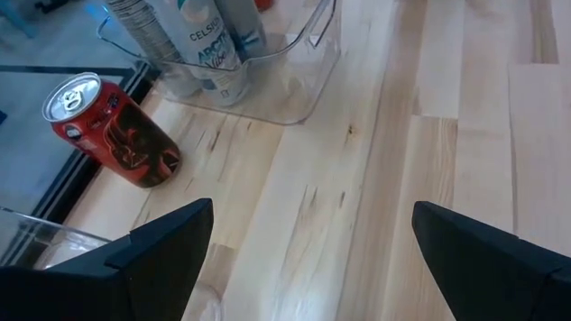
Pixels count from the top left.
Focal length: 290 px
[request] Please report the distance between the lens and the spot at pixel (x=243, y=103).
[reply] ~36 cm
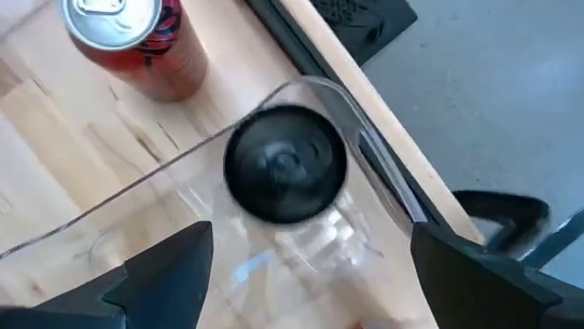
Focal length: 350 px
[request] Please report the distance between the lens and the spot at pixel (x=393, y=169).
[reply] ~31 cm
